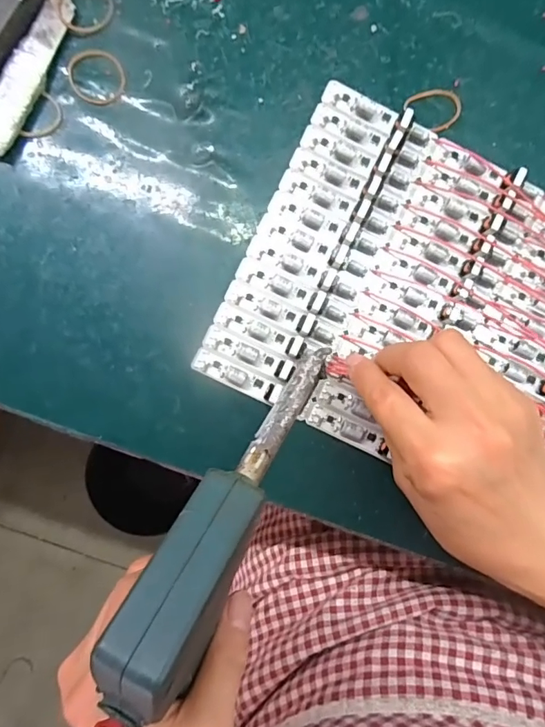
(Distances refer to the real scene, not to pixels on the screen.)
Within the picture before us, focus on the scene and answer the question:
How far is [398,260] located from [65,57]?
0.229m

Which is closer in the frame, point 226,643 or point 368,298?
point 226,643

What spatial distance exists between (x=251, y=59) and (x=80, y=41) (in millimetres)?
100

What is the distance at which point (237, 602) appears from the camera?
0.732 ft

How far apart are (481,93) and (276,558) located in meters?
0.368

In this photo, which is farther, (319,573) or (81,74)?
(319,573)

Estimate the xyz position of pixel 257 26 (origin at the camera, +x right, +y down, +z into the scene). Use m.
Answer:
(-0.009, -0.202, 0.299)

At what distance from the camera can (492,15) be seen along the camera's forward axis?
306 mm

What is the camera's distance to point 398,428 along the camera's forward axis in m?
0.217

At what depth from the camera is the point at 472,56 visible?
30.4cm

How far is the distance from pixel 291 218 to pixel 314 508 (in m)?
0.175

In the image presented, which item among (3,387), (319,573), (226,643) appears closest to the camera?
(226,643)

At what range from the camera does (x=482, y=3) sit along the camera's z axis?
30.5 cm

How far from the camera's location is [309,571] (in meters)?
0.374

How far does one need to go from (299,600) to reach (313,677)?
0.060m

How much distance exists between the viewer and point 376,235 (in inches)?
11.55

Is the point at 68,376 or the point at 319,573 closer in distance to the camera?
the point at 68,376

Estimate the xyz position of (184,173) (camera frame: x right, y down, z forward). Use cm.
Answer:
(-5.2, -11.2, 29.2)

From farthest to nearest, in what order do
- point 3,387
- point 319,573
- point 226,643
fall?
point 319,573 → point 3,387 → point 226,643

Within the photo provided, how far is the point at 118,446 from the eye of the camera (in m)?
0.282

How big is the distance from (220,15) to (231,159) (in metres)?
0.087

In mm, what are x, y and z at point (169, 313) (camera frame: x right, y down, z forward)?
(-61, -29, 287)

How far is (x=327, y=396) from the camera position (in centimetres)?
28.6
